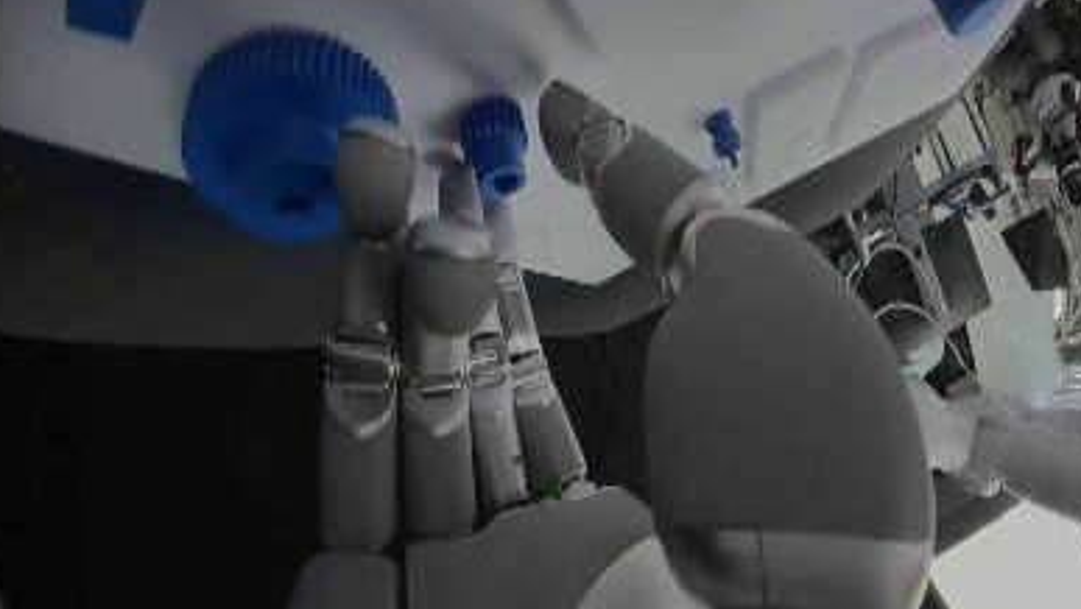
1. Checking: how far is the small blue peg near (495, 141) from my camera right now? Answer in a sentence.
The camera sees the small blue peg near (495, 141) at a depth of 11 centimetres.
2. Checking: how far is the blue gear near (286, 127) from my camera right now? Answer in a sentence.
The camera sees the blue gear near (286, 127) at a depth of 7 centimetres.
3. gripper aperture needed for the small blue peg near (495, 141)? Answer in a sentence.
Side to side, the width of the small blue peg near (495, 141) is about 2 centimetres.
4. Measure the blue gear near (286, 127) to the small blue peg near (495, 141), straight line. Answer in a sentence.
A string stretched from the blue gear near (286, 127) to the small blue peg near (495, 141) would measure 6 centimetres.
